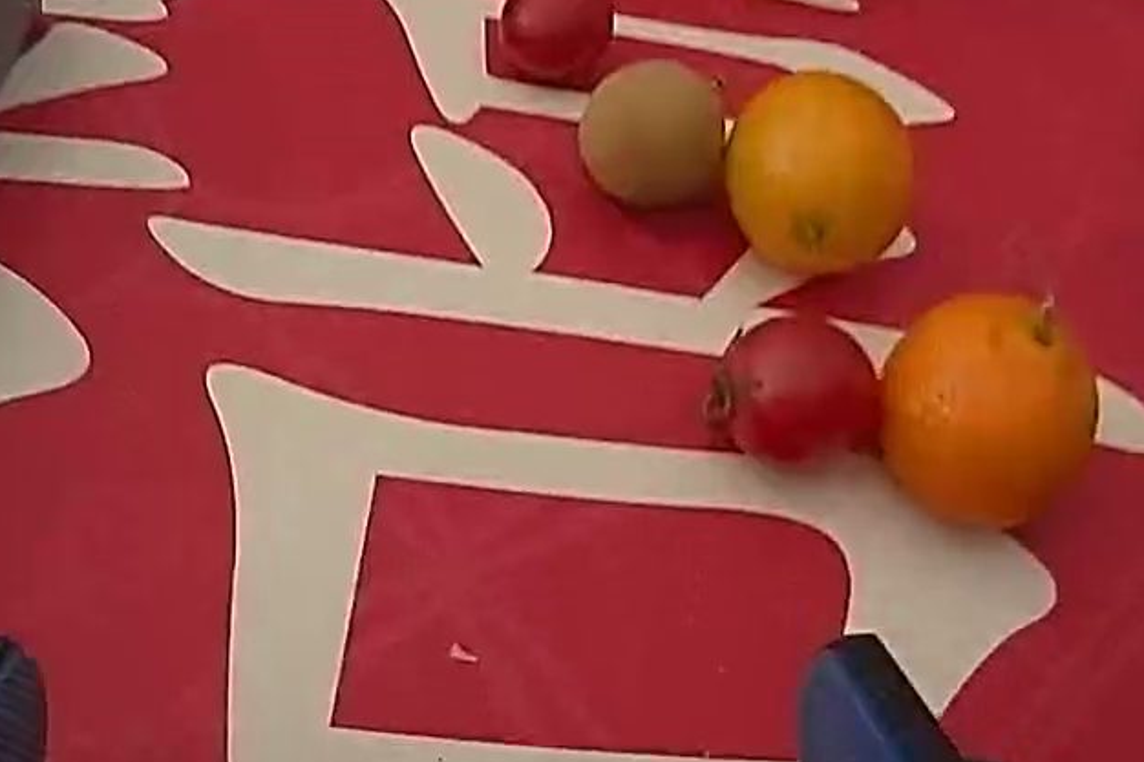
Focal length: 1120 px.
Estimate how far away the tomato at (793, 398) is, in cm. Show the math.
Actual span ≈ 2.1 cm
Edge pixels: (793, 315), (793, 463)
Apparent span = 463 − 315 = 148 px
Distance = focal length × actual span / apparent span = 1120 × 2.1 / 148 = 15.9 cm
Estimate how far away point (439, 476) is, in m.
0.156
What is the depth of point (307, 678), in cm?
13.6
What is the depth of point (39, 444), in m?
0.153
